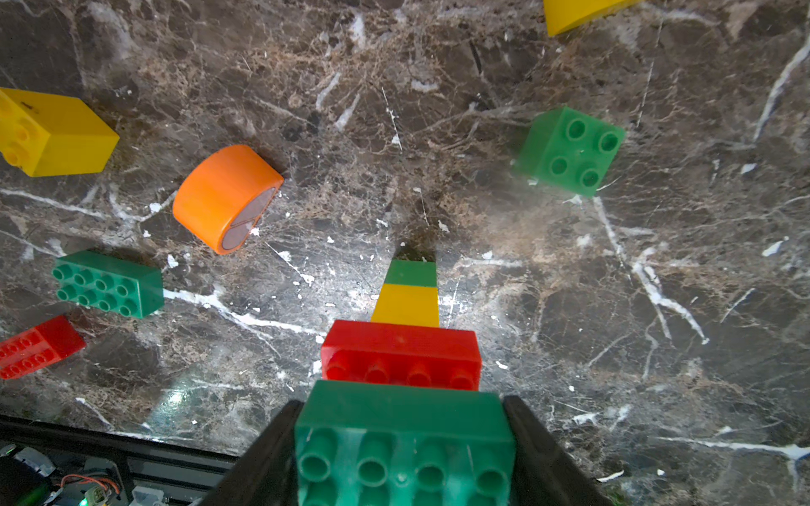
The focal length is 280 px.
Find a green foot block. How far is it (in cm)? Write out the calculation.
Pixel: (411, 272)
Opposite edges: (387, 271), (437, 275)
Apparent size = sqrt((437 - 387)**2 + (275 - 271)**2) = 50 px
Real size ~ 3.2 cm
Distance from the camera = focal length * real size / apparent size = 280 * 3.2 / 50 = 17.9 cm
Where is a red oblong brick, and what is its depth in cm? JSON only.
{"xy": [400, 350], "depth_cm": 11.2}
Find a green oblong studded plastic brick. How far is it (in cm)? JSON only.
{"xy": [403, 438], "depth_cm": 7.8}
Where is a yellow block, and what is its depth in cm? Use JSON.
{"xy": [405, 304], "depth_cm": 14.9}
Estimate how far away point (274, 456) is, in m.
0.07
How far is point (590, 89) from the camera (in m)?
0.16
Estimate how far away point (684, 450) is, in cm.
23.0
